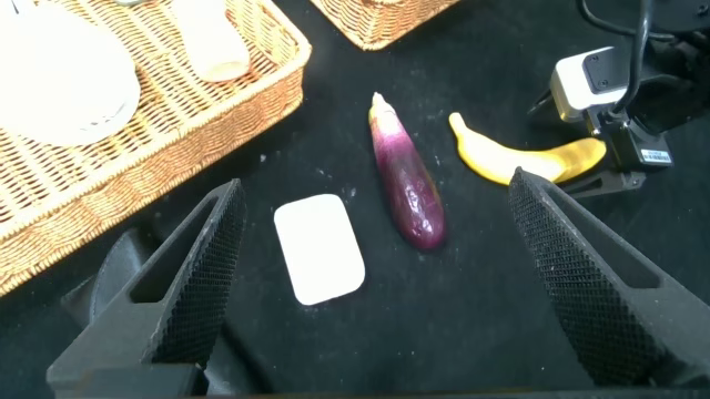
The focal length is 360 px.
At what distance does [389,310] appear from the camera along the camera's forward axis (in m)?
0.304

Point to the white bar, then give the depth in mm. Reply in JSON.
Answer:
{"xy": [320, 248], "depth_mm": 292}

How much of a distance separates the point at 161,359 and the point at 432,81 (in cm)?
40.9

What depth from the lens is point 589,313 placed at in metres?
0.082

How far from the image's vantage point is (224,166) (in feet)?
1.071

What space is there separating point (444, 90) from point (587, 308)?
0.369 meters

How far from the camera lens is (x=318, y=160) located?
0.348 meters

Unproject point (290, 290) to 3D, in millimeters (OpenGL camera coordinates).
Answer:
(-48, -76, -295)

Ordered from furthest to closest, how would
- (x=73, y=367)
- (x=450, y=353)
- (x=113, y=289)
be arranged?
(x=450, y=353) > (x=113, y=289) > (x=73, y=367)

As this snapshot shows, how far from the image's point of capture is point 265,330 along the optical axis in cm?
28.0

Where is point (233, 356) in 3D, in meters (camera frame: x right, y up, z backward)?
(-0.082, -0.113, -0.256)

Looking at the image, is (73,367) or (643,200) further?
(643,200)

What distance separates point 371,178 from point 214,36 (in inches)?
7.82

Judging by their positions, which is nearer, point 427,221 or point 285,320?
point 285,320

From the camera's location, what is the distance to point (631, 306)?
0.070m

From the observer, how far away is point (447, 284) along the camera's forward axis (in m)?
0.323

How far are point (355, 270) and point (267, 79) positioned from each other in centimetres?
17.2

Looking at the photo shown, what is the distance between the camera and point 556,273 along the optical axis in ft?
0.314
